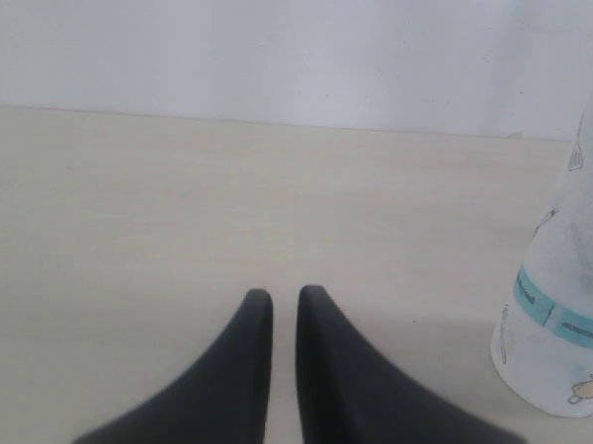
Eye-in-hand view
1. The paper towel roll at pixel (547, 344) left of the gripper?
no
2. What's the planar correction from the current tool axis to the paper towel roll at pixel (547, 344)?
15.8 centimetres to the right, then 10.8 centimetres down
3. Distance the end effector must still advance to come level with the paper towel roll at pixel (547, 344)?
around 15.2 centimetres
